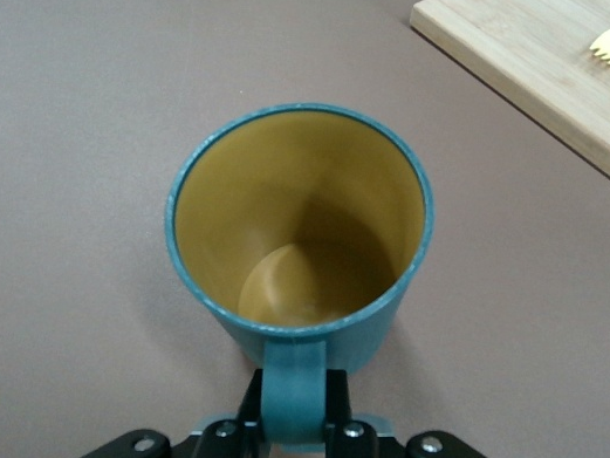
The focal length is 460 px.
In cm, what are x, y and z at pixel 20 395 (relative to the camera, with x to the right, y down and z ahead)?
(-12.6, 7.4, 20.3)

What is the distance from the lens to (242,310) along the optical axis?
211 millimetres

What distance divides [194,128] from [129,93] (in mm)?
55

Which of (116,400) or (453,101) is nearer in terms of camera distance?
(116,400)

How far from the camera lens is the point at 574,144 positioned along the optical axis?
0.282 m

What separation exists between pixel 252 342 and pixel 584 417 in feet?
0.538

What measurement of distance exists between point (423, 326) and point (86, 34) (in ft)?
1.007

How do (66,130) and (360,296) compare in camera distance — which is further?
(66,130)

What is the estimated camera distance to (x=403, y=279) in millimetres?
129

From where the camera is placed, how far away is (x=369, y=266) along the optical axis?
0.726 ft

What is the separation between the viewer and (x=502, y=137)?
28.9 cm

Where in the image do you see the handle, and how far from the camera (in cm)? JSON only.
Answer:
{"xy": [295, 382], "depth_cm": 12.7}

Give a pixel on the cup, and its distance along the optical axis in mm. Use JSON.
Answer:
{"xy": [302, 226], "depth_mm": 217}

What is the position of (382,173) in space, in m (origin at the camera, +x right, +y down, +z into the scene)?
(0.029, -0.020, 0.169)

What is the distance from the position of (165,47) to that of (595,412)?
1.120 feet

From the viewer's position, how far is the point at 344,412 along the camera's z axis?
13.0cm

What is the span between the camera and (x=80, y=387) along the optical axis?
0.674 ft

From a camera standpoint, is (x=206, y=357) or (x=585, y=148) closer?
(x=206, y=357)

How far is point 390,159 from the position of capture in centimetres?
16.0
